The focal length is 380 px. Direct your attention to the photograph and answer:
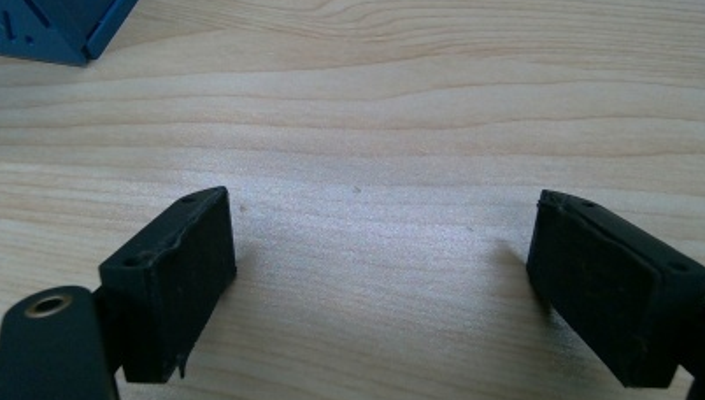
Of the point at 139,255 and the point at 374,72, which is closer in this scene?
the point at 139,255

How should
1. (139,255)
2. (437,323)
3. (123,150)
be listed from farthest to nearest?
1. (123,150)
2. (437,323)
3. (139,255)

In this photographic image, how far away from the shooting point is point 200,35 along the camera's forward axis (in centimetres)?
14.1

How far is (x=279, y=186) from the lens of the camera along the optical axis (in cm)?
11.3

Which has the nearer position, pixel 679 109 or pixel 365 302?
pixel 365 302

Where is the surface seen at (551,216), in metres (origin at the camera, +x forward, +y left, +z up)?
(0.082, -0.043, -0.004)

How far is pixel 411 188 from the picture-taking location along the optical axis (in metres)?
0.113

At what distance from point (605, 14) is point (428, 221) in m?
0.120

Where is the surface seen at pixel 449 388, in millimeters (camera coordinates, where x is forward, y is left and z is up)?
(89, -23, -44)

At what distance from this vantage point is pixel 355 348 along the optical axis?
93 millimetres

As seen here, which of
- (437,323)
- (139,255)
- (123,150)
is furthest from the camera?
(123,150)

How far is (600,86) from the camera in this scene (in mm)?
133

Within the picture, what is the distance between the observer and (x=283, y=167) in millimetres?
116

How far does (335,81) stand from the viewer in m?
0.132

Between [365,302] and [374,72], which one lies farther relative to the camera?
[374,72]

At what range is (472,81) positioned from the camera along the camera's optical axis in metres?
0.133

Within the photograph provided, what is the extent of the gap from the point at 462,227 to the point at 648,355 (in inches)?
2.03

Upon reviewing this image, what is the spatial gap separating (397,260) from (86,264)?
0.274 ft

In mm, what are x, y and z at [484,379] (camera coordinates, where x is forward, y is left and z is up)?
(90, -31, -43)

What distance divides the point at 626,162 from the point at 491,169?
0.142 feet

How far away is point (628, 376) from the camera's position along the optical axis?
0.065 meters

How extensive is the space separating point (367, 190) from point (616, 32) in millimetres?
120
